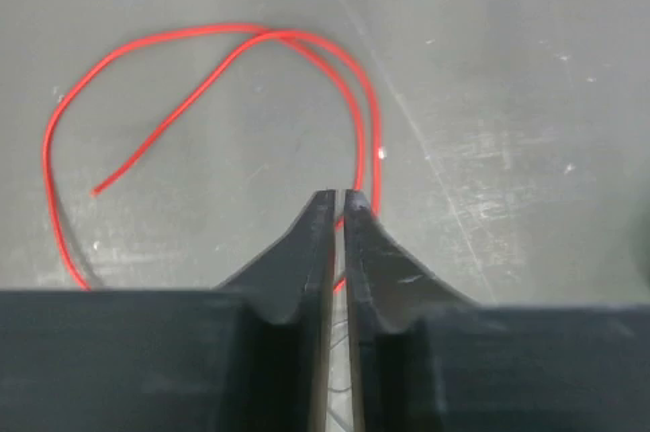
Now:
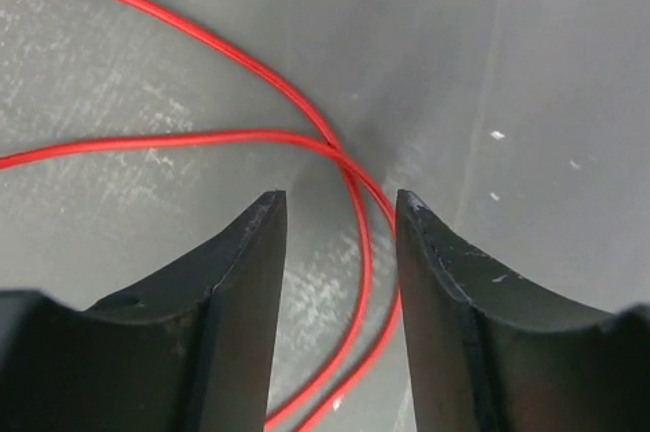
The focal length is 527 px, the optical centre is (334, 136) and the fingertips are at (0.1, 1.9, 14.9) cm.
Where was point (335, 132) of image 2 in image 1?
[266, 25]
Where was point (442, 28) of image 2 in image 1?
out of view
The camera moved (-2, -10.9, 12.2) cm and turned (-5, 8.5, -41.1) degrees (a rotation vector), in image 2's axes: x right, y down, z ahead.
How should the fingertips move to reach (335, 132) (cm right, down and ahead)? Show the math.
Match in image 1: (266, 25)
Lens distortion: small
Without the rotation = (266, 25) rotated by (5, -8.5, 41.1) degrees = (300, -69)
Shift in y = -69 - 132 = -201 px
Pixels from centre = -69 - 136 = -205 px
Depth = (focal length × move down - pixels from centre × move ahead) / shift = (527 × (-10.9) - (-205) × 12.2) / (-201) = (-5744.3 - (-2501)) / (-201) = -3243.3 / (-201) = 16.1 cm
Right of the camera = (x - centre x) × depth / focal length = (335 - 334) × 16.1 / 527 = 0.0 cm
Down from the camera = (y - centre y) × depth / focal length = (132 - 136) × 16.1 / 527 = -0.1 cm
From the fingertips = (right, down, depth) - fingertips = (0.0, -0.1, 16.1) - (0.1, 1.9, 14.9) = (-0.1, -2.0, 1.2) cm
Would the fingertips close on that exact spot? no
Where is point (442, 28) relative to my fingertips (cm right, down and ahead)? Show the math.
Match in image 1: out of view, so can't triangulate
Depth ≈ 15.9 cm
Right of the camera = (x - centre x) × depth / focal length = (442 - 334) × 15.9 / 527 = 3.3 cm
Down from the camera = (y - centre y) × depth / focal length = (28 - 136) × 15.9 / 527 = -3.3 cm
From the fingertips = (right, down, depth) - fingertips = (3.3, -3.3, 15.9) - (0.1, 1.9, 14.9) = (3.2, -5.2, 1.0) cm
Would the fingertips close on that exact spot? no
